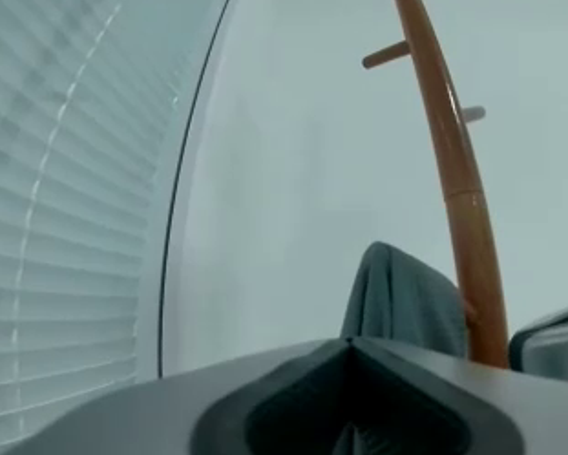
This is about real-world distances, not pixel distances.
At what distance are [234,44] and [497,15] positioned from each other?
84.2 cm

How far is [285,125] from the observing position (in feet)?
1.916

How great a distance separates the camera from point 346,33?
63.6cm

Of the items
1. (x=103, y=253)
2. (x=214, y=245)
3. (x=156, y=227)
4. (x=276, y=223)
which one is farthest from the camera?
(x=276, y=223)

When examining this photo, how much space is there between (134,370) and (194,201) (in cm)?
21.5

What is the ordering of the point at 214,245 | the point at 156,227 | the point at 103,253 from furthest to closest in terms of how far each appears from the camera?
the point at 214,245 > the point at 156,227 > the point at 103,253

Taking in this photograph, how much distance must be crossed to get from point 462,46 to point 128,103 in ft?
2.638

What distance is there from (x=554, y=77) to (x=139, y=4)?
0.959m

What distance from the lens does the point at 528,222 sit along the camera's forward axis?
0.447m

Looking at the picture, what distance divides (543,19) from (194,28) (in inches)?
43.12

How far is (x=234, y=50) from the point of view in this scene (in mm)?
450

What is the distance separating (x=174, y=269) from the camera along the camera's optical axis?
338mm

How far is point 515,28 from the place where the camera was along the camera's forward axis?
53.8 centimetres

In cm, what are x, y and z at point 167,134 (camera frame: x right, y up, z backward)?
(-14.9, 11.3, -33.2)

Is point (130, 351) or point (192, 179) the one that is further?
point (192, 179)

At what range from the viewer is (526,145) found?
470 millimetres

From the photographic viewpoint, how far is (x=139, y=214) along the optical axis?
0.300 meters

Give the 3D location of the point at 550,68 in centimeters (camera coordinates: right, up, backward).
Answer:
(74.5, 46.0, -48.1)

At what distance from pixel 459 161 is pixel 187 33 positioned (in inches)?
15.11

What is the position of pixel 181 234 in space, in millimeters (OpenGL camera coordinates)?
(-129, -10, -350)

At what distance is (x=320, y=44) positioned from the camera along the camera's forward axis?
64.1cm

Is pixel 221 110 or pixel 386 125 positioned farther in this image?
pixel 386 125

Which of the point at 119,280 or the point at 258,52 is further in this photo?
the point at 258,52
